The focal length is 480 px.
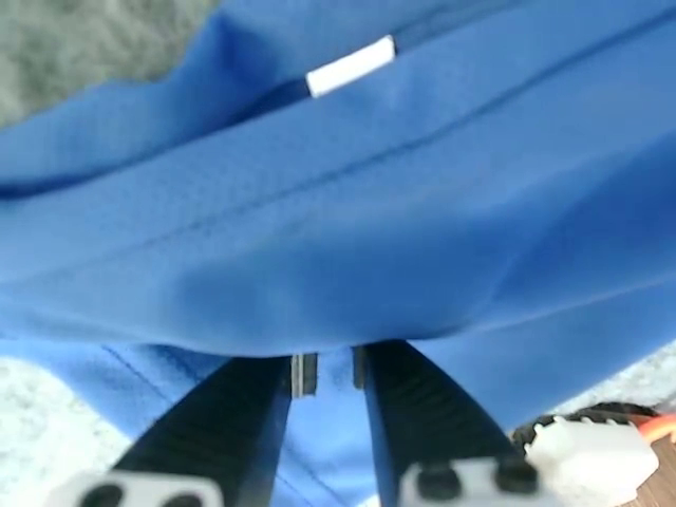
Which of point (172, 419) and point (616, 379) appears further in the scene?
point (616, 379)

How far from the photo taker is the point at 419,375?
0.106 m

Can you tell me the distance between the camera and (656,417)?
0.685ft

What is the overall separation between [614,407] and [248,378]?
0.166m

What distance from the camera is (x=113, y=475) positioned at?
0.075m

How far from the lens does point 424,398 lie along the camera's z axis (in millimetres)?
98

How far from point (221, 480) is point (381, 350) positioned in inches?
2.04

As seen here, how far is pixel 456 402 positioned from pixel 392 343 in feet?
0.089

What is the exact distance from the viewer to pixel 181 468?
0.261 feet

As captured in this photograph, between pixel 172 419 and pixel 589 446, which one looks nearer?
pixel 172 419

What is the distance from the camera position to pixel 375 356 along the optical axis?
0.376 ft

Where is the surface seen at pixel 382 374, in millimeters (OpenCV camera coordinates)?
(11, 27, 107)

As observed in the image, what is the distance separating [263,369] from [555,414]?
0.131 m

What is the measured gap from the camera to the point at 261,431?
8.9 centimetres

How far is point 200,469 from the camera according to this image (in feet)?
0.260

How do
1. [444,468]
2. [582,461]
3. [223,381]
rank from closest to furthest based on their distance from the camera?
[444,468]
[223,381]
[582,461]

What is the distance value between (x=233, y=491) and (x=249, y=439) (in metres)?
0.012

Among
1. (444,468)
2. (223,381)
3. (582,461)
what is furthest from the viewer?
(582,461)

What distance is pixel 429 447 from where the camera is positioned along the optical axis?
8.4 cm

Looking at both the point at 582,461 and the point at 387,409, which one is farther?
the point at 582,461

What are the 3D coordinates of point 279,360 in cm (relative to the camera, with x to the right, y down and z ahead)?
(-1.3, 2.5, 11.5)

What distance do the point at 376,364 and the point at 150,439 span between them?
50mm

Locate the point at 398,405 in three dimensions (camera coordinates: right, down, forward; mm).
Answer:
(13, 30, 96)
